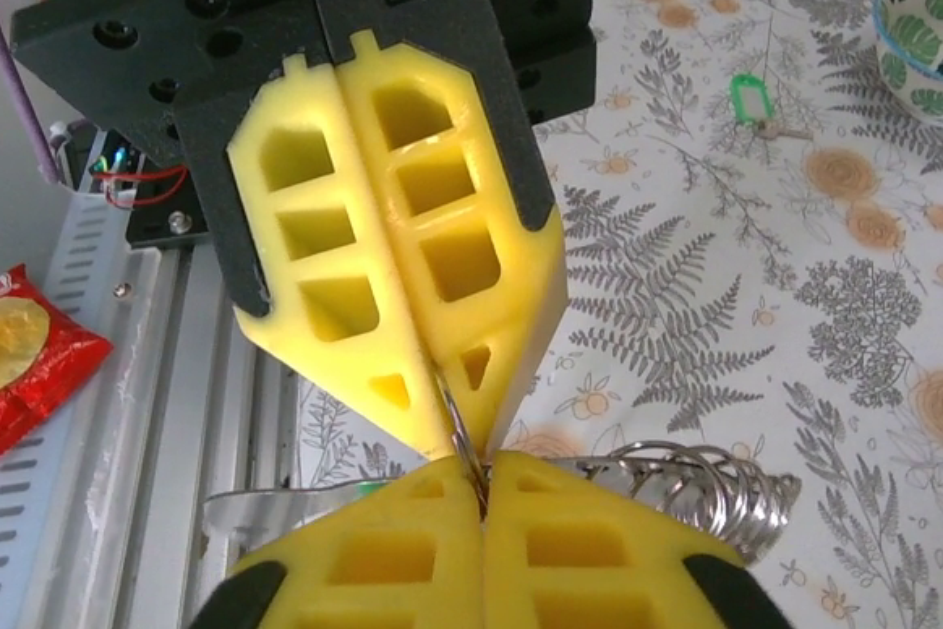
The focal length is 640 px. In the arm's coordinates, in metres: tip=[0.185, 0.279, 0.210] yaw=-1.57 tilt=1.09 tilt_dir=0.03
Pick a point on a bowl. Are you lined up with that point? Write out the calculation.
Bowl: pixel (924, 85)
Going straight down, the gripper lands: below the picture
Error right in the picture ≈ 0.244 m
Error up in the picture ≈ 0.254 m
Picture right, in the arm's axes = (cos(yaw), sin(yaw)) = (cos(-1.57), sin(-1.57)) = (0.001, -1.000)
Picture up, in the arm's axes = (-sin(yaw), cos(yaw)) = (1.000, 0.001)
Move = error right · picture right + error up · picture up = 0.244 · (0.001, -1.000) + 0.254 · (1.000, 0.001) = (0.254, -0.244) m
New position = tip + move = (0.185, 0.279) + (0.254, -0.244) = (0.439, 0.035) m
Distance to move = √(0.254² + (-0.244)²) = 0.352 m
Lined up (within 0.02 m)? 0.352 ≥ 0.02, so no
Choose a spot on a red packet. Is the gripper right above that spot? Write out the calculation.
Red packet: pixel (8, 362)
Going straight down, the gripper lands: below the picture
Error right in the picture ≈ -0.245 m
Error up in the picture ≈ 0.118 m
Picture right, in the arm's axes = (cos(yaw), sin(yaw)) = (cos(-1.57), sin(-1.57)) = (0.001, -1.000)
Picture up, in the arm's axes = (-sin(yaw), cos(yaw)) = (1.000, 0.001)
Move = error right · picture right + error up · picture up = -0.245 · (0.001, -1.000) + 0.118 · (1.000, 0.001) = (0.118, 0.245) m
New position = tip + move = (0.185, 0.279) + (0.118, 0.245) = (0.303, 0.524) m
Distance to move = √(0.118² + 0.245²) = 0.272 m
Lined up (within 0.02 m)? 0.272 ≥ 0.02, so no
